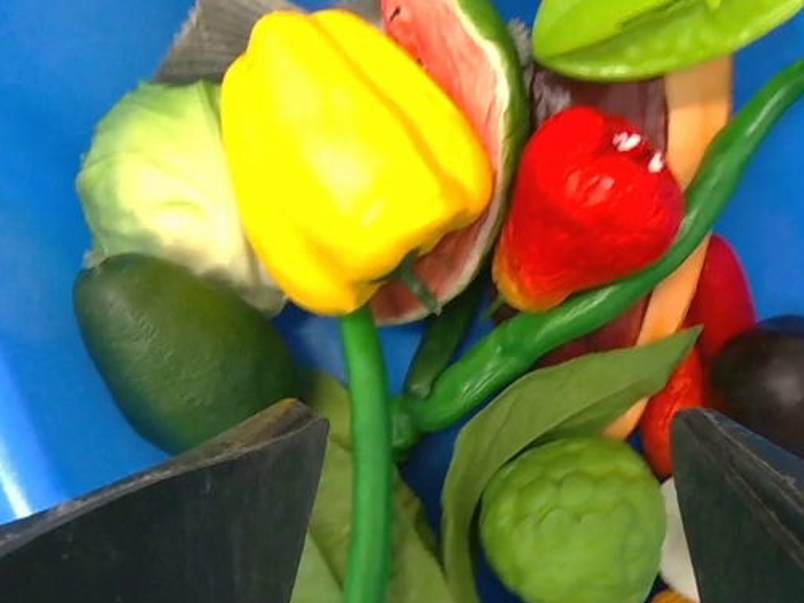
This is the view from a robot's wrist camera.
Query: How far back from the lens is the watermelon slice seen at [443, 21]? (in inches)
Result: 9.4 inches
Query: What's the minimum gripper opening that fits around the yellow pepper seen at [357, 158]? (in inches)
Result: 2.9 inches
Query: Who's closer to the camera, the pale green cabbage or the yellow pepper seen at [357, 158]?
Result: the yellow pepper
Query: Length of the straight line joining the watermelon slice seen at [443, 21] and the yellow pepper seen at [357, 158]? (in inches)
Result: 2.9 inches
